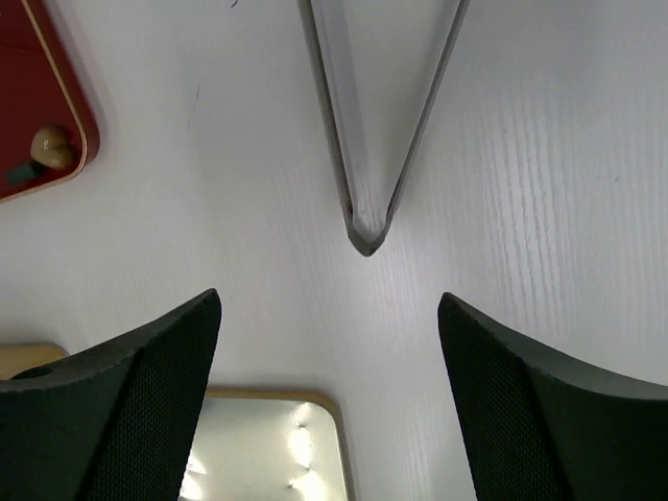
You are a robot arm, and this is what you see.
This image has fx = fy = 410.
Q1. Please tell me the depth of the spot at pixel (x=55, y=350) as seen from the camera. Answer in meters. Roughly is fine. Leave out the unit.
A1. 0.35

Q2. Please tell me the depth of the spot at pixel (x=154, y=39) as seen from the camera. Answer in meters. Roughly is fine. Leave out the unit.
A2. 0.25

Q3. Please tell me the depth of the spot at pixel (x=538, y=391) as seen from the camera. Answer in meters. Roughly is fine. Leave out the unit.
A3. 0.08

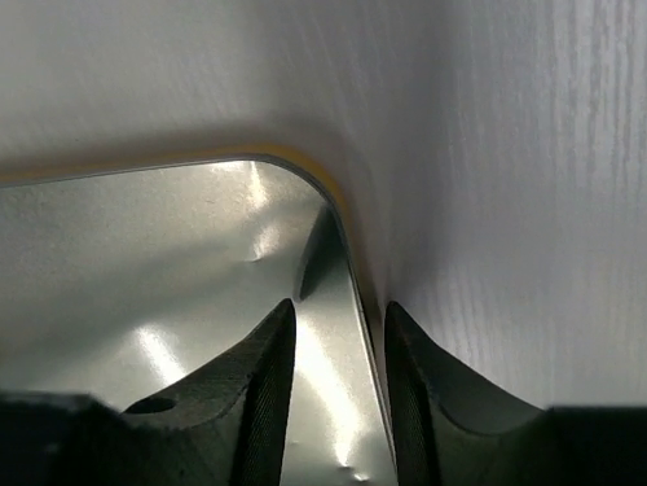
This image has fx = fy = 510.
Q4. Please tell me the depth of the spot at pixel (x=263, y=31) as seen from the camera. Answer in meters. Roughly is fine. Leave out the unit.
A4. 0.11

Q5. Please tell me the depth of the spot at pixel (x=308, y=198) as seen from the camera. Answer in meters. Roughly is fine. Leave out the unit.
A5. 0.13

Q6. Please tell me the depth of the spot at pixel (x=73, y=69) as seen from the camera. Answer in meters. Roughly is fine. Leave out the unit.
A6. 0.13

